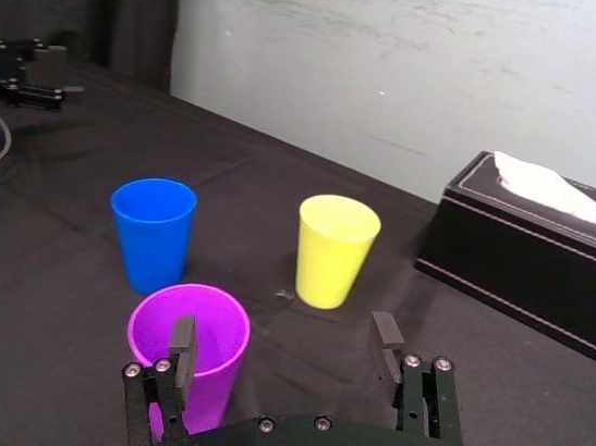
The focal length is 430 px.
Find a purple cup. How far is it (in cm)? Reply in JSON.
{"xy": [217, 389], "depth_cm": 22.1}
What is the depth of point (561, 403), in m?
0.311
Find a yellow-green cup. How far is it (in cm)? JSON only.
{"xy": [337, 248], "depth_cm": 32.0}
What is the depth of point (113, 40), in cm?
98.4
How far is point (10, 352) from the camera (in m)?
0.293
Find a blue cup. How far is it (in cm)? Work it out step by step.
Location: (154, 233)
Opposite edges: (118, 242), (191, 226)
Size in the image = √((191 − 118)² + (242 − 226)²) = 75 px
Real size ≈ 5.7 cm
Distance = focal length × real size ÷ size in the image = 430 × 5.7 ÷ 75 = 32.7 cm
